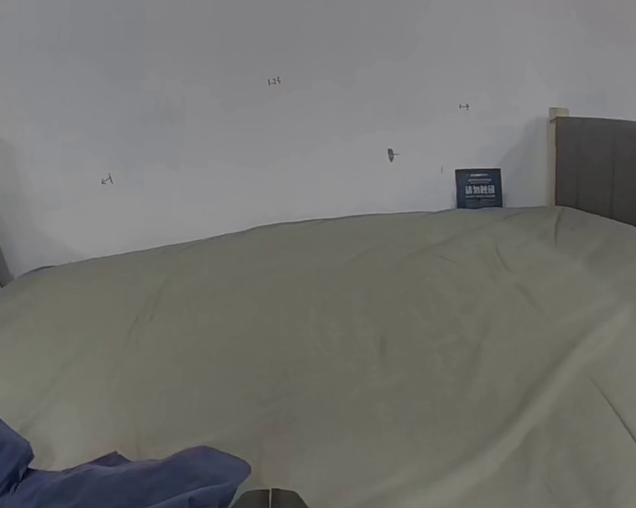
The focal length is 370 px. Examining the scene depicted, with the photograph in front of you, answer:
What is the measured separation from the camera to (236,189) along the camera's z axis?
48.50 inches

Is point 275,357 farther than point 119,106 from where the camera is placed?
No

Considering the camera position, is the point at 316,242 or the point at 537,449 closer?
the point at 537,449

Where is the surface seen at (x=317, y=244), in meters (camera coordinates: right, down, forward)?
(-0.001, -0.024, 0.902)

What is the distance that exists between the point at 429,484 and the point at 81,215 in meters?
1.427

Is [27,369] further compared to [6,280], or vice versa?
[6,280]

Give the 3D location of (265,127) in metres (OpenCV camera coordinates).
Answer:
(-0.160, -0.417, 1.178)

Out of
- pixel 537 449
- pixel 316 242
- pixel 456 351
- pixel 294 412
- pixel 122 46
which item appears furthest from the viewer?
pixel 122 46

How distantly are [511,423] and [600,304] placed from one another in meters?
0.318

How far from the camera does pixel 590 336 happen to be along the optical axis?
408mm

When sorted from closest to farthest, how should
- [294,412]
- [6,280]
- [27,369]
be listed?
[294,412]
[27,369]
[6,280]

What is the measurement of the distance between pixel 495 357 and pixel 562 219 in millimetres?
717

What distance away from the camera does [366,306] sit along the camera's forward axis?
55.2 centimetres

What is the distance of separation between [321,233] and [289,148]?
0.370m

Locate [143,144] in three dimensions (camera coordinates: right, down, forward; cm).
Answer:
(-58.1, -40.2, 117.3)

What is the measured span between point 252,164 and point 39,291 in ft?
2.543

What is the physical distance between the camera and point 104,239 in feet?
4.134

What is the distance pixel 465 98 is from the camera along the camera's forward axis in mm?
1163

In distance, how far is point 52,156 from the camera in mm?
1158

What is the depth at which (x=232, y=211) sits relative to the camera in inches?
49.32

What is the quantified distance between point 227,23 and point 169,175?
0.553m

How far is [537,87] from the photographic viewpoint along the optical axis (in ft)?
3.741

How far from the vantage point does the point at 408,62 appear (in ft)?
3.703
